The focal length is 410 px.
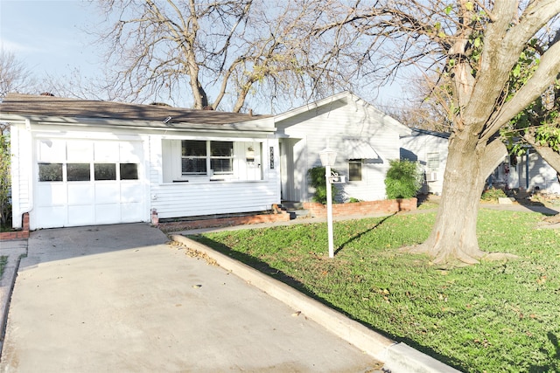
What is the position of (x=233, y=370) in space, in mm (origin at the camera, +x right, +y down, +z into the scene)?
(-399, 1573, 3457)

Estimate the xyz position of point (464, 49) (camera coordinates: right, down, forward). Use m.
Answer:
(3.31, -2.47, 7.29)

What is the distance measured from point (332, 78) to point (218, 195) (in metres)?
6.09

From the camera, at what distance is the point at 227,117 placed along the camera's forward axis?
15.4 meters

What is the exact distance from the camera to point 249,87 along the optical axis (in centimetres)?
2284

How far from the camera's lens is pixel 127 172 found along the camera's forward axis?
1187cm

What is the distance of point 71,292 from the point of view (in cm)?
558

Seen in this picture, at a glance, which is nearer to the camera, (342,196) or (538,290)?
(538,290)

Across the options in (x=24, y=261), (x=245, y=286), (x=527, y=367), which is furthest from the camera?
(x=24, y=261)

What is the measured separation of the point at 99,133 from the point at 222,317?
837cm

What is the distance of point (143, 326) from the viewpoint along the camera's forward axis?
440cm

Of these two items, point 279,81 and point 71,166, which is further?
point 279,81

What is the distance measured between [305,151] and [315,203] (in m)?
2.16

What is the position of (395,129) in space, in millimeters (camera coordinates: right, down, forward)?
(5203, -2552, 18203)

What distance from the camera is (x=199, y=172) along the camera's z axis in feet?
45.2

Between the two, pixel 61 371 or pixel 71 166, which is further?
pixel 71 166

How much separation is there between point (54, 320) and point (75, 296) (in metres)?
0.85

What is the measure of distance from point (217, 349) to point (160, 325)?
920 mm

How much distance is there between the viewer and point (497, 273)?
6375mm

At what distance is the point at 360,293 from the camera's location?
17.7 feet

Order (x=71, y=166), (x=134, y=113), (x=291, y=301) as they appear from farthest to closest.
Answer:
1. (x=134, y=113)
2. (x=71, y=166)
3. (x=291, y=301)

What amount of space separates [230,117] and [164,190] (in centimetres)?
456

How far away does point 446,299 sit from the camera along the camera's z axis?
518 centimetres
